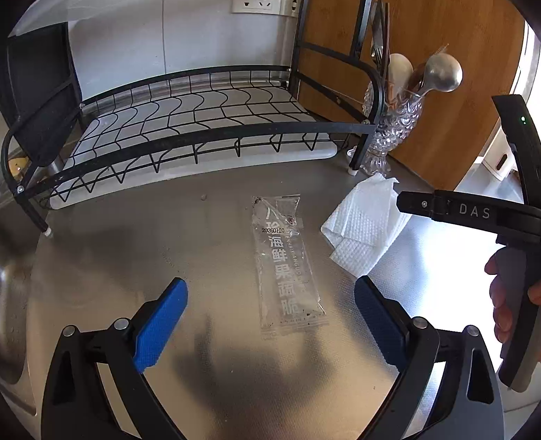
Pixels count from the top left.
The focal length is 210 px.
Q: For my depth test, please say which of pixel column 418, row 220 and pixel column 412, row 107 is the farther object.
A: pixel column 418, row 220
Q: Which is at a greater distance from the camera, pixel column 454, row 177 or pixel column 101, row 247?
A: pixel column 454, row 177
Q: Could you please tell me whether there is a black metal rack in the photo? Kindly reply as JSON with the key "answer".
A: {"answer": "yes"}
Q: how far pixel column 261, row 217 from pixel column 101, row 247
A: 16.6 cm
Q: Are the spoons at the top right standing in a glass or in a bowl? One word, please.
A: Glass
Q: In three-dimensional space, how far apart are pixel column 412, row 107 and the crumpled white paper towel seen at column 365, row 224?
A: 15.3 cm
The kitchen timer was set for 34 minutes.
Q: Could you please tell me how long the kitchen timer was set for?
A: The kitchen timer was set for 34 minutes.
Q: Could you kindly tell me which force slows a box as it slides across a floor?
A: Friction slows the box as it slides.
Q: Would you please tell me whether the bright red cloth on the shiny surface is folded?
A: The cloth is white, not red.
